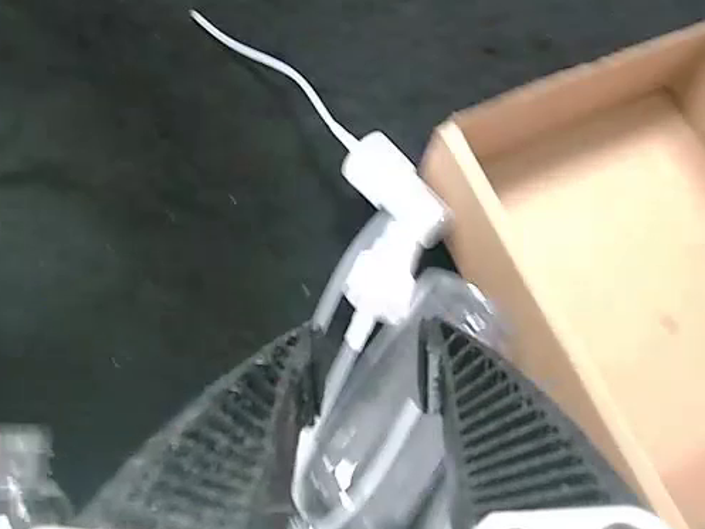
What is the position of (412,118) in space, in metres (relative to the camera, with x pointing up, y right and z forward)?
(0.067, 0.027, 0.289)

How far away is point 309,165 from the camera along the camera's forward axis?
0.278m

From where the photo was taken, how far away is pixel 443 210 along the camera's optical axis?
0.256 m

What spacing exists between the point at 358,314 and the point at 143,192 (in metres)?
0.100

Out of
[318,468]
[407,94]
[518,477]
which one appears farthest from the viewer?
[407,94]

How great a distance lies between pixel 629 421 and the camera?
0.267 meters

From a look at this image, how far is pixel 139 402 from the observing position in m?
0.247

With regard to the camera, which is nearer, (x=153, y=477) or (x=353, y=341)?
(x=153, y=477)

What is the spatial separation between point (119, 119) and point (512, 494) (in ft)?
0.781

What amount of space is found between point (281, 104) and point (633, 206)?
0.169m

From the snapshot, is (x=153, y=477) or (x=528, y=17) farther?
(x=528, y=17)

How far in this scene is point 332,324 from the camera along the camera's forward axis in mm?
262

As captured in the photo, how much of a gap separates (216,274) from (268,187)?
0.140 ft

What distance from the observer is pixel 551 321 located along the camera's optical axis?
0.218m

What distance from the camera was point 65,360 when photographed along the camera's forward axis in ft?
0.811

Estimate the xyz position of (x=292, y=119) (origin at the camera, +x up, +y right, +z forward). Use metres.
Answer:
(0.064, -0.026, 0.282)

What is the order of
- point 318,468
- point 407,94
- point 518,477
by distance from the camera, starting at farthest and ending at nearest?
point 407,94 → point 318,468 → point 518,477

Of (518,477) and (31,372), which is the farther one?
(31,372)

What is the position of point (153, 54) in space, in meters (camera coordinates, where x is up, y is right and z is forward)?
(0.091, -0.085, 0.281)

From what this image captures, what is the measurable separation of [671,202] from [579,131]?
0.055 m

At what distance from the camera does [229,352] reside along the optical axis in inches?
10.05

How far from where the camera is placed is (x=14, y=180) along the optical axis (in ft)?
0.856

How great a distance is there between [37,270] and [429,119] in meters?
0.173
